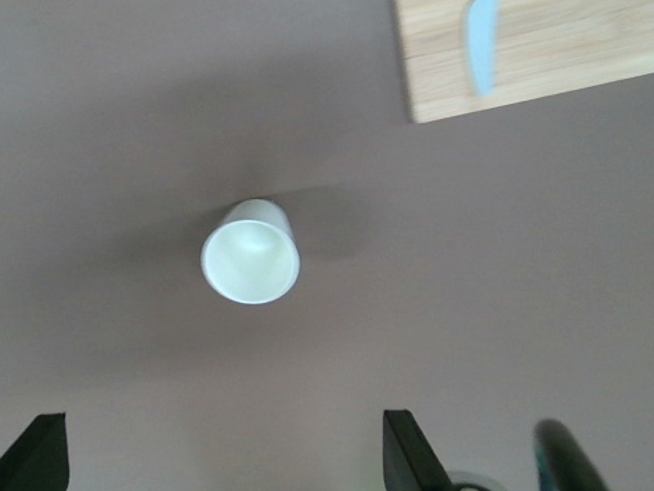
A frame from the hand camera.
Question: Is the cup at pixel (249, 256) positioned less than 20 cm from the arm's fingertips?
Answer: no

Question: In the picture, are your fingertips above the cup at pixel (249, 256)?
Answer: no

